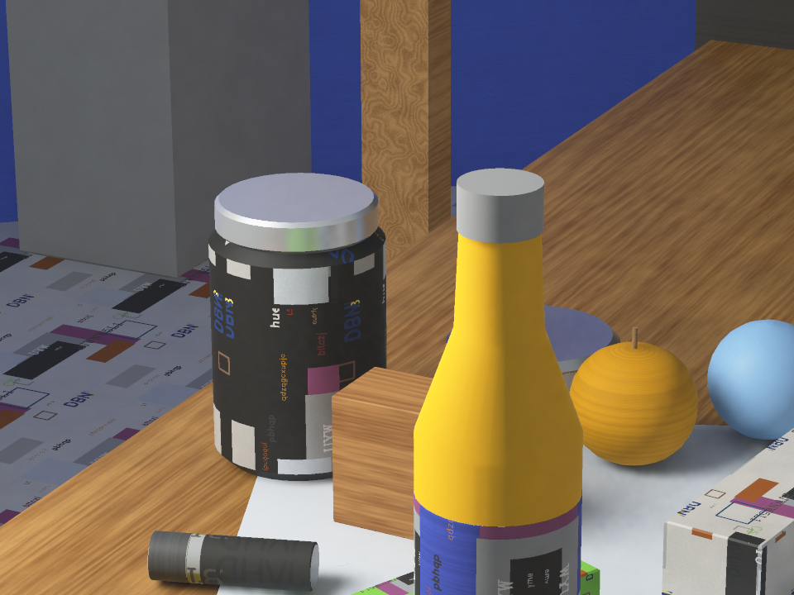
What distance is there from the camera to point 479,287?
95.8 centimetres

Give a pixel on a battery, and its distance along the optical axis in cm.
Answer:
(233, 560), 117.3 cm

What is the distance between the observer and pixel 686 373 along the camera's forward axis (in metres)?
1.285

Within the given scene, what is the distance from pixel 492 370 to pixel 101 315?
2.867 meters

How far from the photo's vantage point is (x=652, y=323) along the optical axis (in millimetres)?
1474

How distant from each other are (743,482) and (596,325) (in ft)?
0.631

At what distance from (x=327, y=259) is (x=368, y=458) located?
92mm

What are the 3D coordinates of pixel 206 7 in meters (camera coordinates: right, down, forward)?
(-0.264, -0.403, 3.878)

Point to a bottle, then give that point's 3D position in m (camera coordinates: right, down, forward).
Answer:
[498, 415], at (0.035, 0.041, 0.963)

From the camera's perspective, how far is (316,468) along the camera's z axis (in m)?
1.277

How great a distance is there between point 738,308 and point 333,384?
0.313 m

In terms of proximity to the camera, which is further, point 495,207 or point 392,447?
point 392,447

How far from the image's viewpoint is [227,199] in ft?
4.166

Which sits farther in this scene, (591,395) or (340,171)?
(340,171)

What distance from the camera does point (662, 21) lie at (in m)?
4.290

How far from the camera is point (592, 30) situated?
4.269 metres

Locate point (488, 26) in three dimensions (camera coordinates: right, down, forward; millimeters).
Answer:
(138, -410, 4227)

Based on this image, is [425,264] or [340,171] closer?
[425,264]

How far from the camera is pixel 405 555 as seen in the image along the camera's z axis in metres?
1.211
